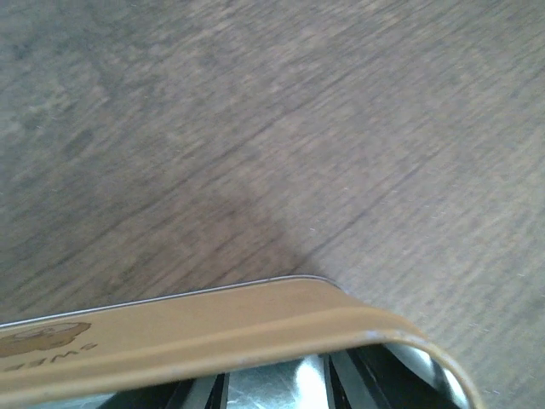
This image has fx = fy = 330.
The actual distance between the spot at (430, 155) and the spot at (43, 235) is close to 0.13 meters.
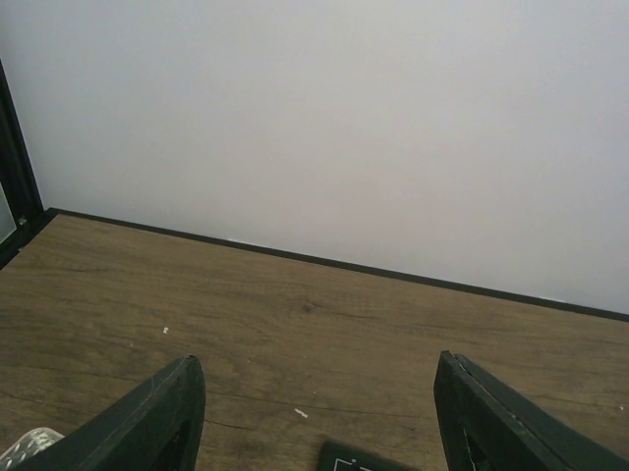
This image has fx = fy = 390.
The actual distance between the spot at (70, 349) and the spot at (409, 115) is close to 0.47 meters.
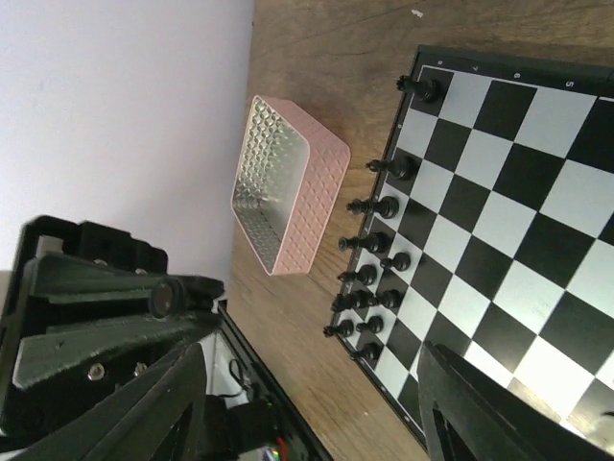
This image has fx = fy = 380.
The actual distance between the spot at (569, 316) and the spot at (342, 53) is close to 0.33 meters.
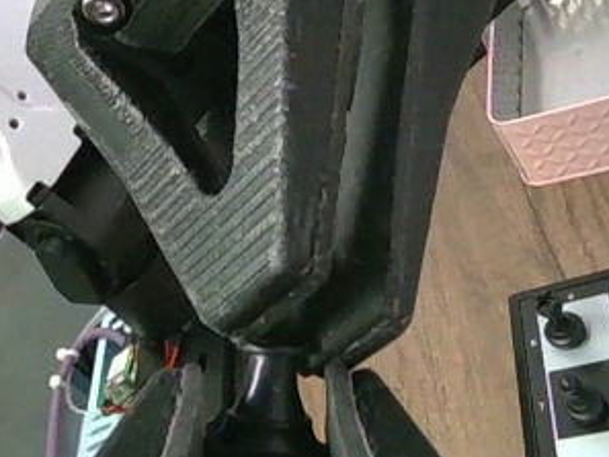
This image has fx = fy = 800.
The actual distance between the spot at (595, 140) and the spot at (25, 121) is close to 0.30 meters.
